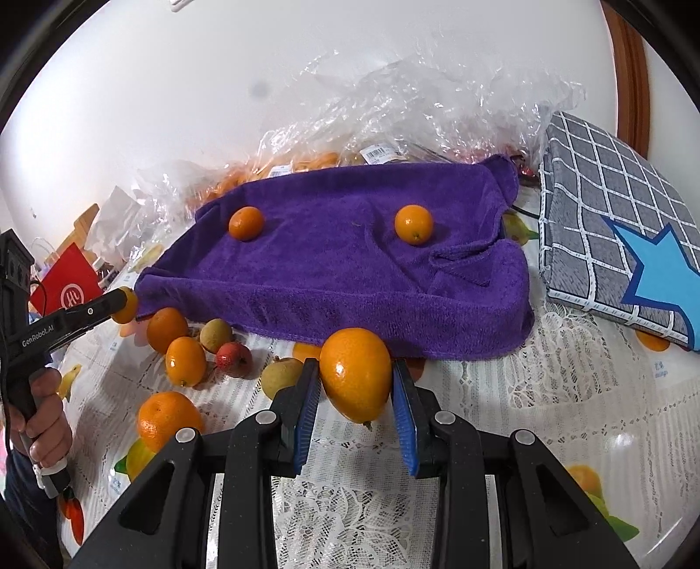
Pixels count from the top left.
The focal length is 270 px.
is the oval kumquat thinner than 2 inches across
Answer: Yes
